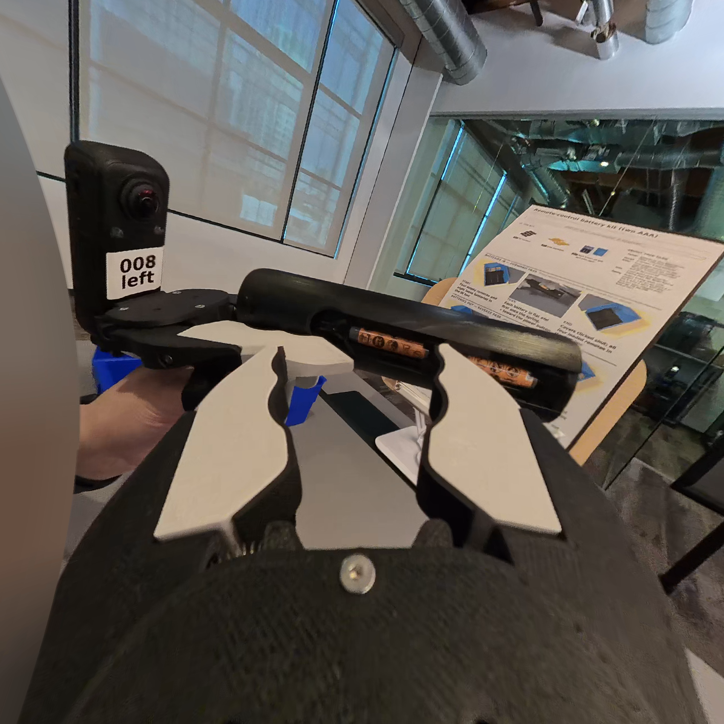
How far does the surface at 671,402 lie from the point of view of this shot, in metres? A rough figure will do.
Answer:
4.0
How far does the surface at 210,145 lie from the point of view of this shot, in metres? A rough figure will do.
Answer:
2.4
How far does the surface at 99,408 lie from the point of view of this shot, in metres? A rough figure will do.
Answer:
0.2
How far does the surface at 395,287 lie from the point of view of this shot, in metres? A rough figure will do.
Answer:
4.6
